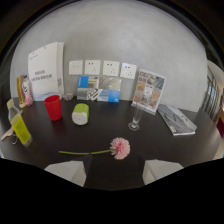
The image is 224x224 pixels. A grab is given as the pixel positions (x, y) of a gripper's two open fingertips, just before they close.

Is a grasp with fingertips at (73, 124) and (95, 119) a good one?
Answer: No

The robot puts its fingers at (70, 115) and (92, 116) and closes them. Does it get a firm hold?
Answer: Yes

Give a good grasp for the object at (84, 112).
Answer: [[71, 117], [90, 112]]

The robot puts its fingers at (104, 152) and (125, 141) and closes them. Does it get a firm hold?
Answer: Yes

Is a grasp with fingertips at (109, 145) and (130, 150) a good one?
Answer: Yes

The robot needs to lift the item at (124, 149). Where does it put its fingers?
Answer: [[104, 148], [133, 151]]

